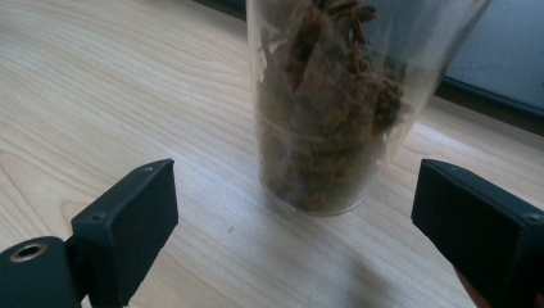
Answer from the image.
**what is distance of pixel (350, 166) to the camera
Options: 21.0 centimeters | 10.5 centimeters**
10.5 centimeters

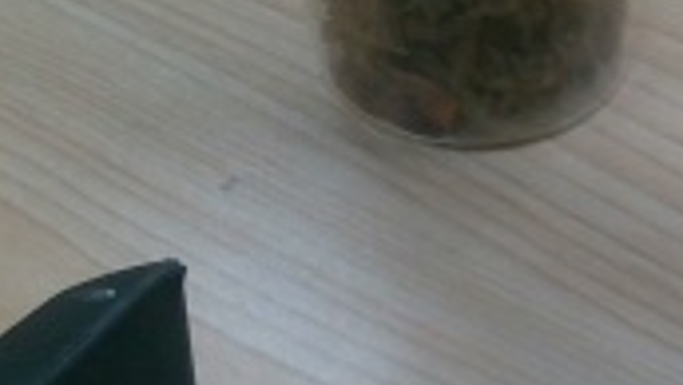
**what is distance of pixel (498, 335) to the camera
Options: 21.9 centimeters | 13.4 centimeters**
13.4 centimeters

